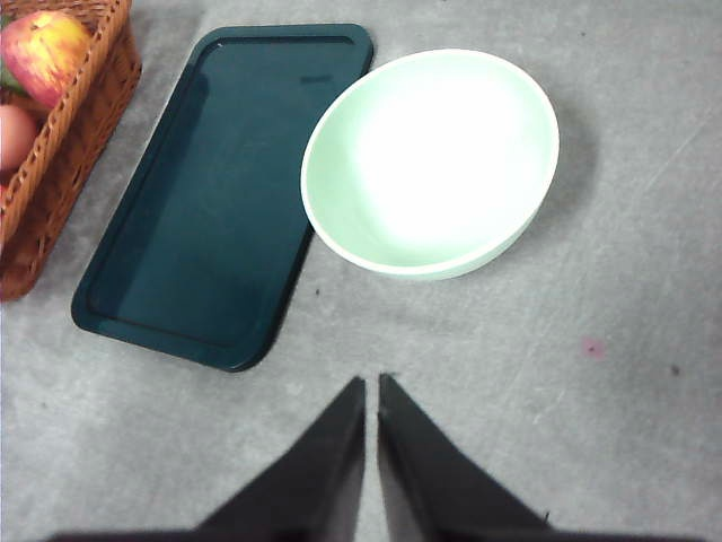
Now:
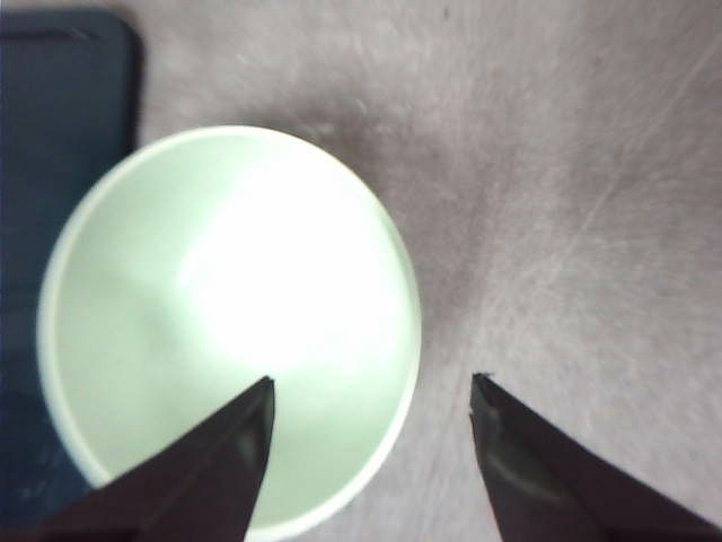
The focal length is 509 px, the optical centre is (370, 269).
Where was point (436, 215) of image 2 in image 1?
[560, 144]
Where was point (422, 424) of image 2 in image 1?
[533, 277]
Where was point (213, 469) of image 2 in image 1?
on the gripper
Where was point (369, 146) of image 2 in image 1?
hidden
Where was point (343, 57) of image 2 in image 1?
[506, 55]
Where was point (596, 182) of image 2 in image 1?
[679, 128]
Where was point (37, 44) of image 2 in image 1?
[306, 43]
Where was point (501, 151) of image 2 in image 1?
[611, 109]
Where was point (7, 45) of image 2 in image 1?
[286, 43]
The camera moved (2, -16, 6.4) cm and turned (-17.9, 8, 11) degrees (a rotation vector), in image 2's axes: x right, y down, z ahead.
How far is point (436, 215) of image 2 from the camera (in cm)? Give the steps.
Same point in image 1: (560, 144)
Lens distortion: small
Without the rotation = (560, 144) rotated by (17.9, -8, -11) degrees = (458, -68)
Shift in y = -68 − 215 = -283 px
Pixels from centre = -68 − 269 = -337 px
Depth = (focal length × move down − pixels from centre × move ahead) / shift = (509 × (-16) − (-337) × 6.4) / (-283) = (-8144 − (-2156.8)) / (-283) = -5987.2 / (-283) = 21.2 cm
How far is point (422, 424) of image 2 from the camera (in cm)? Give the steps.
Same point in image 1: (533, 277)
Lens distortion: small
Without the rotation = (533, 277) rotated by (17.9, -8, -11) degrees = (447, 91)
Shift in y = 91 − 424 = -333 px
Pixels from centre = 91 − 269 = -178 px
Depth = (focal length × move down − pixels from centre × move ahead) / shift = (509 × (-16) − (-178) × 6.4) / (-333) = (-8144 − (-1139.2)) / (-333) = -7004.8 / (-333) = 21.0 cm
